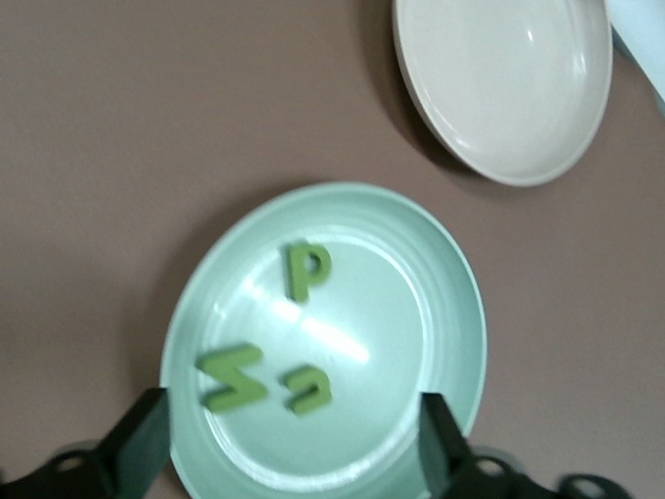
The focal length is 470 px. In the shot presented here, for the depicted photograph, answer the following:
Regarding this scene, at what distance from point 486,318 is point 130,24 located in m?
0.29

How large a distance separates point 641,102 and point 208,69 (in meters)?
0.40

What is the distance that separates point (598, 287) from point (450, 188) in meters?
0.18

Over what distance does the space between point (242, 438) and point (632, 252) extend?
1.240 feet

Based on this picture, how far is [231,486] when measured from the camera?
251mm

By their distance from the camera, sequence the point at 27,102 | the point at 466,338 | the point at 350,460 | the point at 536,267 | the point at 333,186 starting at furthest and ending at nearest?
the point at 536,267 > the point at 466,338 > the point at 350,460 > the point at 333,186 > the point at 27,102

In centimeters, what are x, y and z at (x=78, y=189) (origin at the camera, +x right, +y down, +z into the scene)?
(-12.0, -2.8, 21.8)

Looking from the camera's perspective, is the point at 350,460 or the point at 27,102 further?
the point at 350,460

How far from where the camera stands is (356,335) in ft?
0.96

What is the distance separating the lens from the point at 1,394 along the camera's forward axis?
20.6 cm

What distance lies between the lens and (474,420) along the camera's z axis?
13.53 inches

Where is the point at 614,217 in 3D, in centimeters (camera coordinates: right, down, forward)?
(24.8, -2.8, 41.5)

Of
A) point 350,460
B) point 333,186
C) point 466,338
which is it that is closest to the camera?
point 333,186

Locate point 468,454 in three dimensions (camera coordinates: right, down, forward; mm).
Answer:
(32, 49, 113)

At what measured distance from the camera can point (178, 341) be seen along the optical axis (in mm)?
235

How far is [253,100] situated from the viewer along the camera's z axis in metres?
0.26

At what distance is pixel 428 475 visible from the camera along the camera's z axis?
124 mm

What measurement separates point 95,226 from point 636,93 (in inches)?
18.06

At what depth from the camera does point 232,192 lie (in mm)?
254

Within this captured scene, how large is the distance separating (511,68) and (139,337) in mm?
310

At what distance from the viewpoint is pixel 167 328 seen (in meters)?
0.24

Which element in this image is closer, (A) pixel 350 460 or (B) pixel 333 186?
(B) pixel 333 186

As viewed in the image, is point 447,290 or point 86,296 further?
point 447,290
